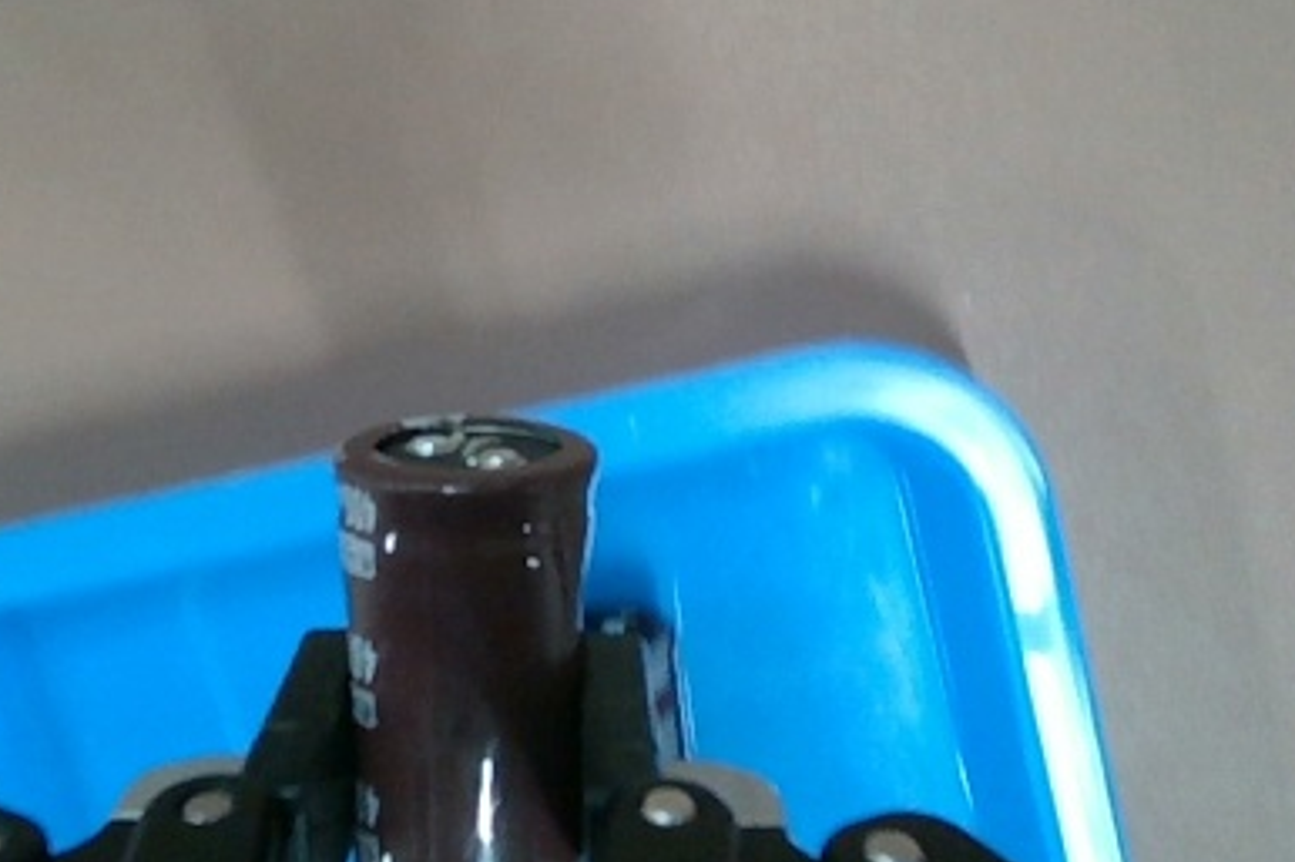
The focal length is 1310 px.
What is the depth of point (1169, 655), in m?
0.266
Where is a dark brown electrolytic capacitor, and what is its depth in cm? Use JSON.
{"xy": [461, 508], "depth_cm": 13.5}
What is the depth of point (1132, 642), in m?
0.267
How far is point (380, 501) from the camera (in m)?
0.136
